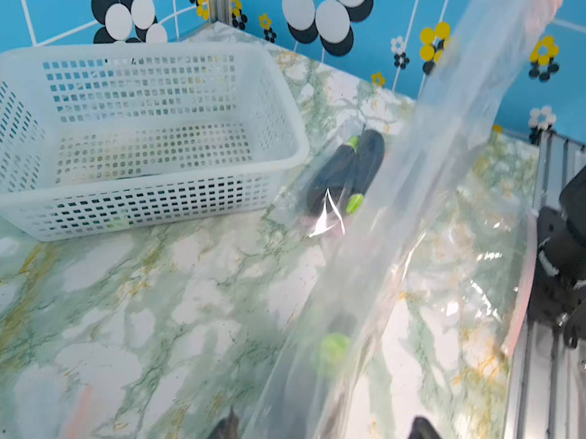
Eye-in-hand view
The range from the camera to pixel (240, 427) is 36.2 cm.
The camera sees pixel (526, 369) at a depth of 41.3 cm.
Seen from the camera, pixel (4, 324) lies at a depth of 40.6 cm.
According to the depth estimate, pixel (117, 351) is 39.7 cm from the camera.
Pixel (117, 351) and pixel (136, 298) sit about 5.7 cm from each other.
